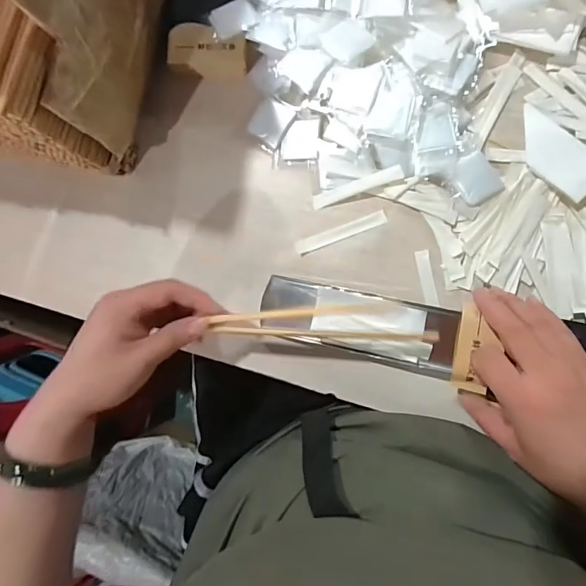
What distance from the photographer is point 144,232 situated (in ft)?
1.417

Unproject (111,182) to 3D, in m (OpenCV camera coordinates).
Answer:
(-0.183, -0.117, 0.433)

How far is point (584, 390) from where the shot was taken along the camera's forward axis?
0.880 ft

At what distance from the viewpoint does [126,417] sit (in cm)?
95.1

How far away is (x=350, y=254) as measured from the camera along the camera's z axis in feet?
1.285

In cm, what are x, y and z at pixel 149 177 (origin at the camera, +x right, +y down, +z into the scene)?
(-14.6, -12.3, 43.2)

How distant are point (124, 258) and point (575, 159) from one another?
441mm

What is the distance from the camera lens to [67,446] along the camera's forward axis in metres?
0.340

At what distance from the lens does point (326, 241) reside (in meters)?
0.395

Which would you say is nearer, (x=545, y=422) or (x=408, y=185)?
(x=545, y=422)

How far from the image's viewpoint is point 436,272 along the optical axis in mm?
373

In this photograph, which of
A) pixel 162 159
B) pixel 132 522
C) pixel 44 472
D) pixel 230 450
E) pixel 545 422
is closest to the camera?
pixel 545 422

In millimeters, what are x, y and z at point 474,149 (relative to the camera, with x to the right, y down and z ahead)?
(169, -134, 351)

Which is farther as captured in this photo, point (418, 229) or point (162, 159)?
point (162, 159)

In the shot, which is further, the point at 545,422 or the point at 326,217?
the point at 326,217

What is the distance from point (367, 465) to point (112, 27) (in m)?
0.409

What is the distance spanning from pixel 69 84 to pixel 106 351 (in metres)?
0.198

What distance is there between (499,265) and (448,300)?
5.5 centimetres

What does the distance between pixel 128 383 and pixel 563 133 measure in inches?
16.58

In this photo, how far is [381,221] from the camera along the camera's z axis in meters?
0.382

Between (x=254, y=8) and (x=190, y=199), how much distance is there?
195mm

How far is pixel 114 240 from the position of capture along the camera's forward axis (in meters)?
0.445

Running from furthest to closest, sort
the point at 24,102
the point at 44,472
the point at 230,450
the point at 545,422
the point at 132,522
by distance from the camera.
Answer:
the point at 132,522
the point at 230,450
the point at 44,472
the point at 24,102
the point at 545,422
